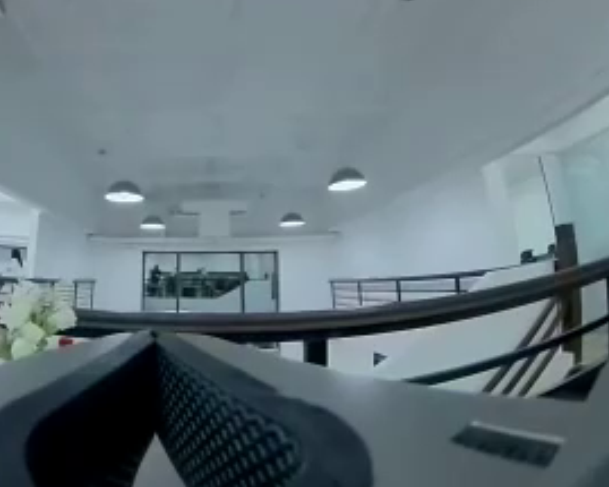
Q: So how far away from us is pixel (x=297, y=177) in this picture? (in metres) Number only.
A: 6.69
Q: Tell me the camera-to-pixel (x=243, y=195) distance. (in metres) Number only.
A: 7.17
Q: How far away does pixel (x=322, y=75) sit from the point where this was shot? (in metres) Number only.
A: 3.85
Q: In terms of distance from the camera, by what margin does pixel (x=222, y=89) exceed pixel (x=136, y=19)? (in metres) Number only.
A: 1.36
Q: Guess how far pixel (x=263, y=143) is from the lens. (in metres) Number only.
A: 5.23
